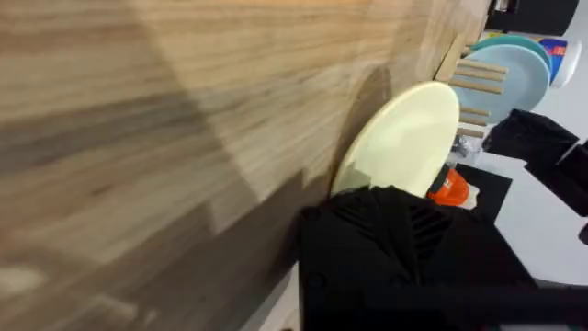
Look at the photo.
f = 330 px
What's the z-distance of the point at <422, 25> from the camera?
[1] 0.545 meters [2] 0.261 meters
[2] 0.261 meters

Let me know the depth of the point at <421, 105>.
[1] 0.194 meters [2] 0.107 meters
[1] 0.194 meters

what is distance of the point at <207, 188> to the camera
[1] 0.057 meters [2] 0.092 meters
[2] 0.092 meters

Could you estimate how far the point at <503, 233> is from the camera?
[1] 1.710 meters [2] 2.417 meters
[2] 2.417 meters

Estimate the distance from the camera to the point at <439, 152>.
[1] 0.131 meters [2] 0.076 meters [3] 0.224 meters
[3] 0.224 meters

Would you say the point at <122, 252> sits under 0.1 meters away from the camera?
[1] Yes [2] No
[1] Yes

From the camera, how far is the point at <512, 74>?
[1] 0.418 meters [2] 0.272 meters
[1] 0.418 meters

